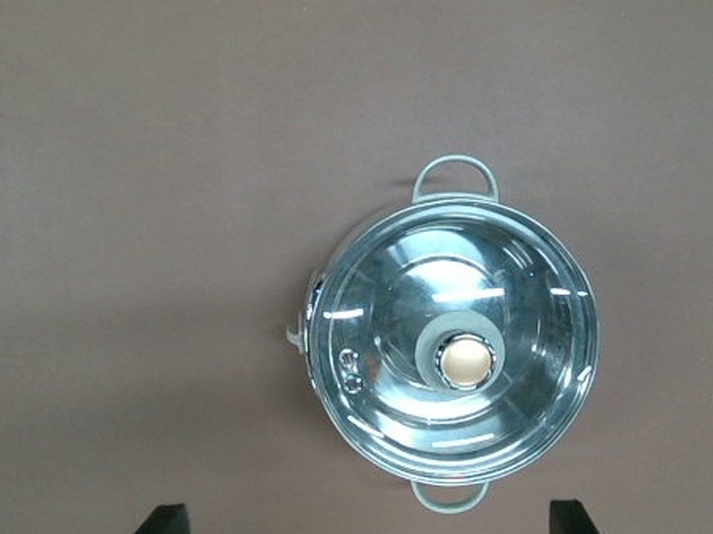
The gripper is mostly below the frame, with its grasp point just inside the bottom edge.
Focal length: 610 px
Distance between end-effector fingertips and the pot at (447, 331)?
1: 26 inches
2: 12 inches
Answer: 2
